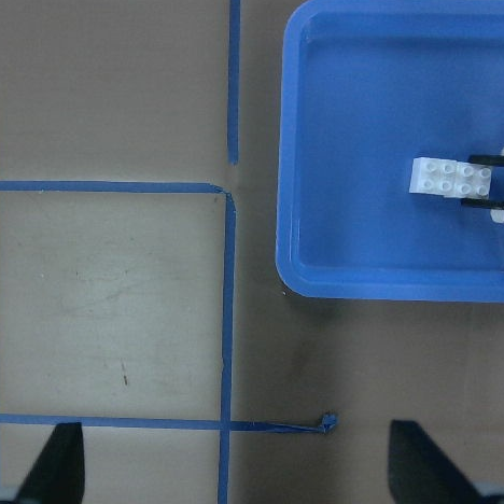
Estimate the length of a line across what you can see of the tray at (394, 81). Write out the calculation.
True size ~ 21.2 cm
Opposite edges: (280, 147), (500, 150)
Size in pixels = sqrt((500 - 280)**2 + (150 - 147)**2) = 220 px
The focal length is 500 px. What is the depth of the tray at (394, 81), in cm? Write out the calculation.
Depth = focal length * true size / size in pixels = 500 * 21.2 / 220 = 48.2 cm
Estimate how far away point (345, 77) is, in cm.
46.6
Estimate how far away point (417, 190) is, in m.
0.458
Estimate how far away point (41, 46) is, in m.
0.476
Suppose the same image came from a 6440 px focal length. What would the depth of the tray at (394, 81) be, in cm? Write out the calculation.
Depth = focal length * true size / size in pixels = 6440 * 21.2 / 220 = 620.6 cm
